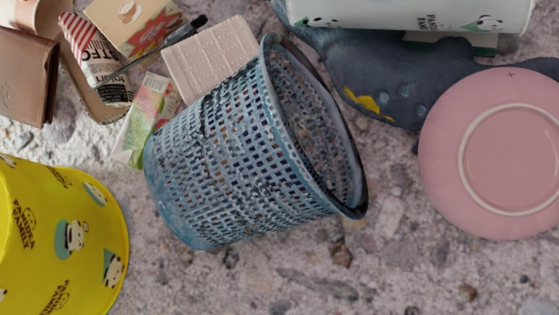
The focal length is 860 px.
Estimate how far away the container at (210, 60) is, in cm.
107.7
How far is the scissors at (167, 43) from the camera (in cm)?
108.5
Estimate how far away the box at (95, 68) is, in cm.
114.9
